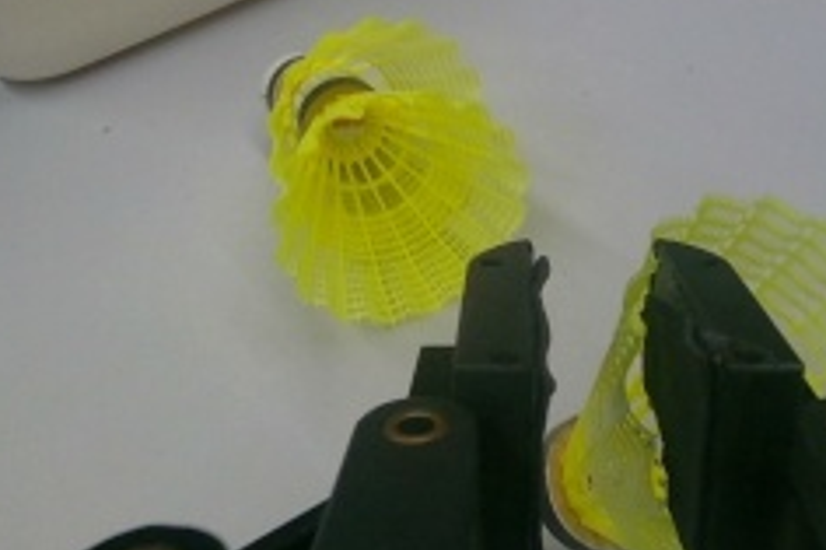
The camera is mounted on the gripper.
Seen from the camera, the yellow shuttlecock @ (397,166) lies at a depth of 22.0 cm.
Width-wise, the yellow shuttlecock @ (397,166) comes in at 6.3 cm.
